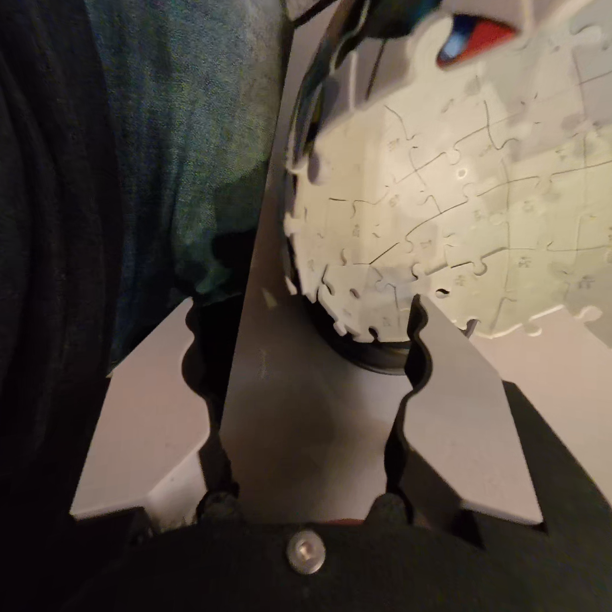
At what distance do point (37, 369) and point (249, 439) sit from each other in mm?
81

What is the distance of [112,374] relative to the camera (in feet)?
0.28

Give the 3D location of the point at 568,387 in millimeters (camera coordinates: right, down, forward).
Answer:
(134, 42, 163)

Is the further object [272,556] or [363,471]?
[363,471]

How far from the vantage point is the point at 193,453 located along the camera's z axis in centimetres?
6.6

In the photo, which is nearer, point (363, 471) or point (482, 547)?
point (482, 547)

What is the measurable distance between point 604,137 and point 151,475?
16.2 centimetres

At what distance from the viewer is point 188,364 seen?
0.319 feet

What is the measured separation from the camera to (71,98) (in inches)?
5.40

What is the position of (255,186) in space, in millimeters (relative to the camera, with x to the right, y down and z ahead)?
(-31, -70, 199)

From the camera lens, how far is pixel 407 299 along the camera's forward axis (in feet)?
0.48

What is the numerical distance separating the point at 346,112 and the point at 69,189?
11.6cm

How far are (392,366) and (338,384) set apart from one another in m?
0.03

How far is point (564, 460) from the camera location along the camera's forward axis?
0.07 m

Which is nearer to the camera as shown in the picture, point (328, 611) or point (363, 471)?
point (328, 611)

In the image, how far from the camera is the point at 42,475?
6.1cm

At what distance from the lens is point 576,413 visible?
16.1 centimetres

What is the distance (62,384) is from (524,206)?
19.0 cm

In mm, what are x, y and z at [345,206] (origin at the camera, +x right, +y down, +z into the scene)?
(14, -35, 118)

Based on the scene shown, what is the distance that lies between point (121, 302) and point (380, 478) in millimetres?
151

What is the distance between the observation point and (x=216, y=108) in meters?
0.18
